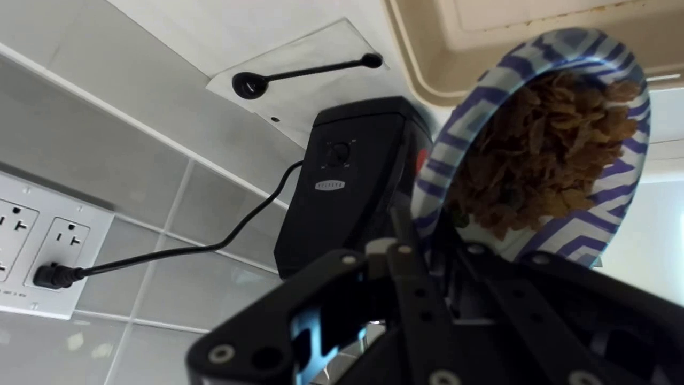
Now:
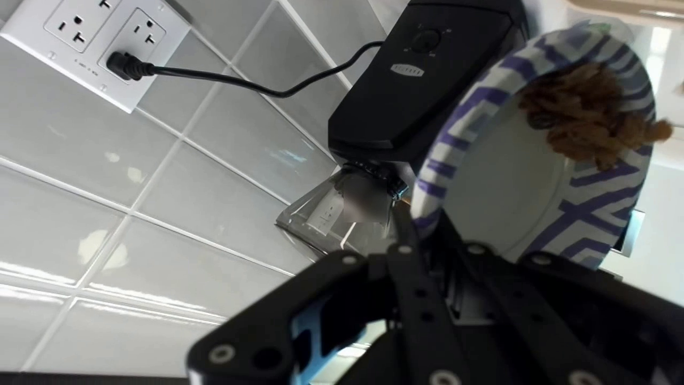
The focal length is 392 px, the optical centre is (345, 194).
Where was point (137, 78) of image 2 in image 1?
[67, 285]
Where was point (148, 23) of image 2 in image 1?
[70, 227]
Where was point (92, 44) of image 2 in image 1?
[14, 268]
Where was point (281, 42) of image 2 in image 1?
[209, 193]
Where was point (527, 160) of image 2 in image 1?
hidden
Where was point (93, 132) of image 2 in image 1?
[32, 355]
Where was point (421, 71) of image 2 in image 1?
[342, 183]
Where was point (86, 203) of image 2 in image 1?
out of view
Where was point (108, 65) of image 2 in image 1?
[35, 282]
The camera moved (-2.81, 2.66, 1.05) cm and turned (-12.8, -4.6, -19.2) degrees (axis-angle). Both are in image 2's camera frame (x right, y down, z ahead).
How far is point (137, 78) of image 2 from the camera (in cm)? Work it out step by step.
Match in image 1: (67, 285)
Lens distortion: small
Corrected for the turn = (67, 285) rotated by (12.8, 4.6, 19.2) degrees = (112, 109)
Parallax in y = 109 - 78 = 31 px
Pixels from centre = 109 - 194 = -85 px
Depth = (focal length * move down - pixels from centre * move ahead) / parallax = (392 * 2.66 - (-85) * 1.05) / 31 = (1042.72 - (-89.25)) / 31 = 1131.97 / 31 = 36.5 cm
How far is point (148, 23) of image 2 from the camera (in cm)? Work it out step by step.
Match in image 1: (70, 227)
Lens distortion: small
Corrected for the turn = (70, 227) rotated by (12.8, 4.6, 19.2) degrees = (125, 55)
Parallax in y = 55 - 23 = 32 px
Pixels from centre = 55 - 194 = -139 px
Depth = (focal length * move down - pixels from centre * move ahead) / parallax = (392 * 2.66 - (-139) * 1.05) / 32 = (1042.72 - (-145.95)) / 32 = 1188.67 / 32 = 37.1 cm
